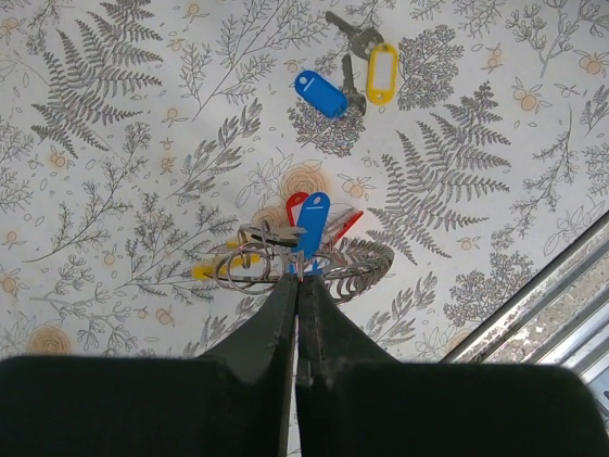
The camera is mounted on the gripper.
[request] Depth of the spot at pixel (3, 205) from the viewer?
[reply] ~362 mm.
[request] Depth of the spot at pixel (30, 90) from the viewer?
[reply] ~358 mm.
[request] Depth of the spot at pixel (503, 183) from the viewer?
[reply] ~339 mm.
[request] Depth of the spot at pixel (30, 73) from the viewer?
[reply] ~358 mm.
